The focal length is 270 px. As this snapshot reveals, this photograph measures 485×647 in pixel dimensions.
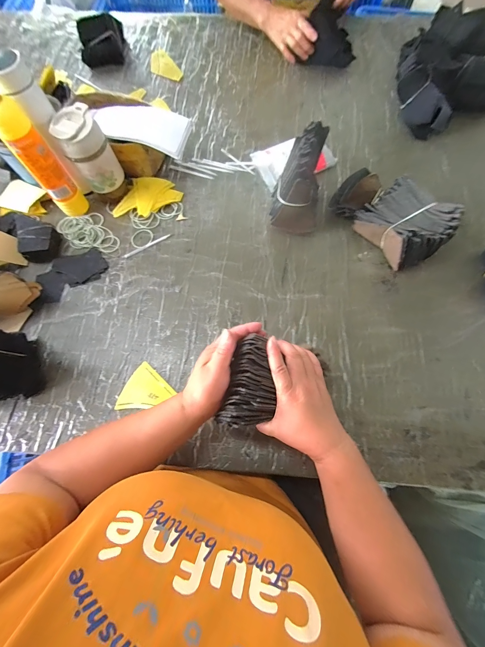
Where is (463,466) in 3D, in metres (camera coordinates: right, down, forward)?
(0.334, 0.215, 0.402)

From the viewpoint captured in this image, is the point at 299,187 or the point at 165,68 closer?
the point at 299,187

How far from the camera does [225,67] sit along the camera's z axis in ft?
2.39

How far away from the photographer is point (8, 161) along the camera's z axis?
536 millimetres

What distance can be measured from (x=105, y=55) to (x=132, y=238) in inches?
23.08

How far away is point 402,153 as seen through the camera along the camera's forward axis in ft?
2.02

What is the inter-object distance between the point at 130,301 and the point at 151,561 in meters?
0.41

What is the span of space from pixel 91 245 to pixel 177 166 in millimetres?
271

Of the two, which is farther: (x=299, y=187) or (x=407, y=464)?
(x=299, y=187)

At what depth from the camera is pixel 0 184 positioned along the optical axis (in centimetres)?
59.2

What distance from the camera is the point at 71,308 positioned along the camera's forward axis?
0.51 metres

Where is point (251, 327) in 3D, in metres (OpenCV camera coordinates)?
(0.012, 0.005, 0.364)

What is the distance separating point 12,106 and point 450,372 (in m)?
0.81

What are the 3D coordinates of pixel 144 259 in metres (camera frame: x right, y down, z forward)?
(-0.201, -0.131, 0.544)

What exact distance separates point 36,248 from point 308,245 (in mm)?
532

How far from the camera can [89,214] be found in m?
0.58

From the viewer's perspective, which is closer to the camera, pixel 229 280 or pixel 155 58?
pixel 229 280

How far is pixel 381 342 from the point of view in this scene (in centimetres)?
47.4

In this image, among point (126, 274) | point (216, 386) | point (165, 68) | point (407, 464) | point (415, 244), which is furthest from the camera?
point (165, 68)

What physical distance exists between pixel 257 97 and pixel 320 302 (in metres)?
0.60

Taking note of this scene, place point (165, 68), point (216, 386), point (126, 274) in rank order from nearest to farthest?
point (216, 386) < point (126, 274) < point (165, 68)

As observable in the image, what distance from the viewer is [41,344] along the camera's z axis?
483 millimetres

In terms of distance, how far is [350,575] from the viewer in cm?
29.3
